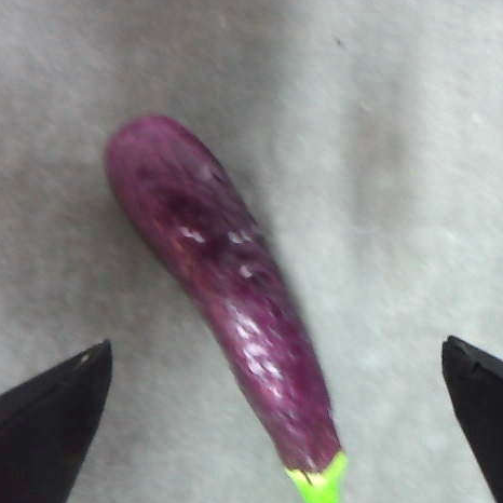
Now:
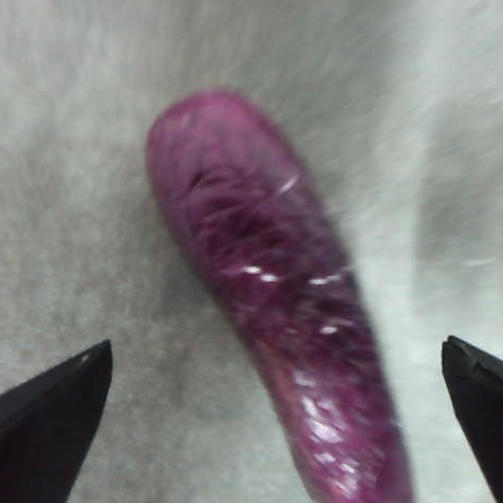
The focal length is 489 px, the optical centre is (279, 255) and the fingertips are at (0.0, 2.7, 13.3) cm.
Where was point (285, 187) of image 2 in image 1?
[207, 175]
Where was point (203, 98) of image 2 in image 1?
[142, 121]
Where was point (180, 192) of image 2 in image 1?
[135, 192]
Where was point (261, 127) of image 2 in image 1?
[186, 136]
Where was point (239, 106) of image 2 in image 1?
[168, 123]
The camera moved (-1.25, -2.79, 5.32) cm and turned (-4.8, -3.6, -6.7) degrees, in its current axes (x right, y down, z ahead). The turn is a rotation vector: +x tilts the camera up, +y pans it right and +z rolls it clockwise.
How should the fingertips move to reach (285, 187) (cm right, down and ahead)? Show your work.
Same point in image 1: (207, 175)
Lens distortion: small
Corrected for the turn = (207, 175) rotated by (4.8, 3.6, 6.7) degrees = (249, 127)
Shift in y = 127 − 187 = -60 px
Pixels from centre = 127 − 255 = -128 px
Depth = (focal length × move down − pixels from centre × move ahead) ÷ shift = (489 × (-2.79) − (-128) × 5.32) ÷ (-60) = (-1364.31 − (-680.96)) ÷ (-60) = -683.35 ÷ (-60) = 11.4 cm
Right of the camera = (x − centre x) × depth ÷ focal length = (285 − 279) × 11.4 ÷ 489 = 0.1 cm
Down from the camera = (y − centre y) × depth ÷ focal length = (187 − 255) × 11.4 ÷ 489 = -1.6 cm
Offset = (right, down, depth) − fingertips = (0.1, -1.6, 11.4) − (0.0, 2.7, 13.3) = (0.1, -4.3, -1.9) cm
Would closing now pinch that exact spot? no
